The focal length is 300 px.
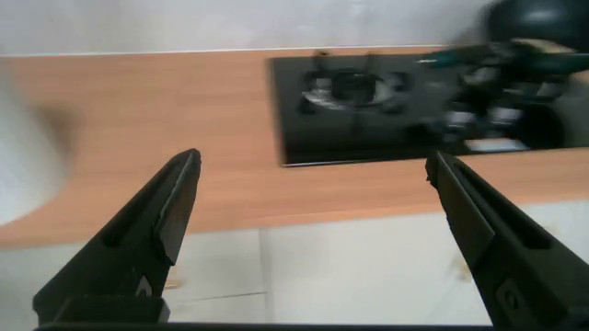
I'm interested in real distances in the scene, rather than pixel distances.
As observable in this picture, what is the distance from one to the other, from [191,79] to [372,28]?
50.9cm

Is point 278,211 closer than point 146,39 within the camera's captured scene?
Yes

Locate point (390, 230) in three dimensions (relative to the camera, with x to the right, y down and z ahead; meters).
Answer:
(0.144, 0.100, 0.445)

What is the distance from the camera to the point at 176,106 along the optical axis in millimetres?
548

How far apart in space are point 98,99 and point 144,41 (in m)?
0.30

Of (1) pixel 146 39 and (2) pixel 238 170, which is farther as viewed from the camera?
(1) pixel 146 39

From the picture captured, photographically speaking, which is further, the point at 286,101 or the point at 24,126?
the point at 286,101

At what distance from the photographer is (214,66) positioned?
664 mm

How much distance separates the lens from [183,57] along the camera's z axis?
68.9cm

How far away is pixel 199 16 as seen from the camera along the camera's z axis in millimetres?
757

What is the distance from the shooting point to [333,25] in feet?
2.65

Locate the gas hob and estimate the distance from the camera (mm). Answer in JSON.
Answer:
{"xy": [386, 101], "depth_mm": 554}

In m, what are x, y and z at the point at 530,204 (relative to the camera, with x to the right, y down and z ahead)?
(0.328, 0.058, 0.410)

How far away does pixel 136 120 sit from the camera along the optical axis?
0.51 meters

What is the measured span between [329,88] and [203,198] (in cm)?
33.0

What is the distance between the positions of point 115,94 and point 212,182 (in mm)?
331

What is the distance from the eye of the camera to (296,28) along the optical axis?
80.3cm

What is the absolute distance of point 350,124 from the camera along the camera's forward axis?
1.660ft
